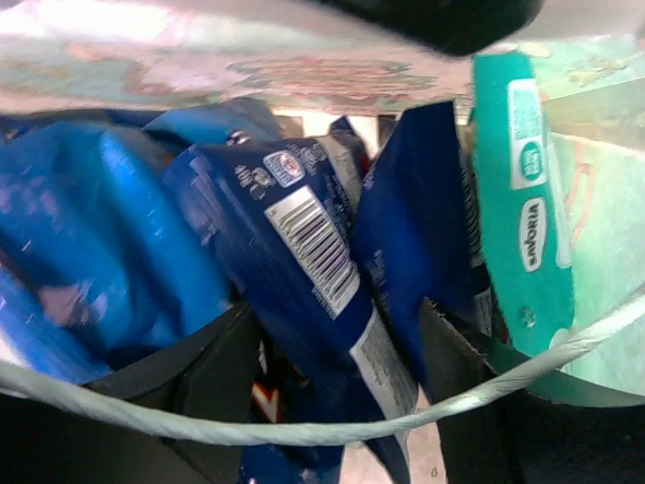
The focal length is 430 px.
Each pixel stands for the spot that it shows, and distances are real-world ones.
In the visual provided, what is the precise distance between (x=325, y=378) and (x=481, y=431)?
60 mm

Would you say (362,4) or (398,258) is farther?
(398,258)

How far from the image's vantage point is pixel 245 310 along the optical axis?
126 millimetres

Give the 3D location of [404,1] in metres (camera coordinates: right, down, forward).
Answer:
(0.009, -0.025, 0.045)

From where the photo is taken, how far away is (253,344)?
13.0 cm

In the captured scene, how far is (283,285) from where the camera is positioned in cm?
12.4

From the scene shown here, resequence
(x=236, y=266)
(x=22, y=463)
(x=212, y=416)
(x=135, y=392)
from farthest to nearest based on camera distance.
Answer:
(x=236, y=266), (x=212, y=416), (x=135, y=392), (x=22, y=463)

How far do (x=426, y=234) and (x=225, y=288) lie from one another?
6.3 cm

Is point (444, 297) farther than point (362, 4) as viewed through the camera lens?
Yes

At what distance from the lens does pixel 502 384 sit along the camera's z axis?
0.241 ft

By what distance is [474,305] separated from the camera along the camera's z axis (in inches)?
5.10

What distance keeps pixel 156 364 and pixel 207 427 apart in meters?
0.017

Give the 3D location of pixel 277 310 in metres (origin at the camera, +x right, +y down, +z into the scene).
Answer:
(-0.013, 0.020, 0.125)

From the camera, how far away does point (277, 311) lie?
0.125m

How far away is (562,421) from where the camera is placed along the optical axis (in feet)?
0.164

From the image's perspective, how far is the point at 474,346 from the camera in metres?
0.094

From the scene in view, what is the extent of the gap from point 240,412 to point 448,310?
0.214ft

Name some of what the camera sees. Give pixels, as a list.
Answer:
- blue packet (311, 263)
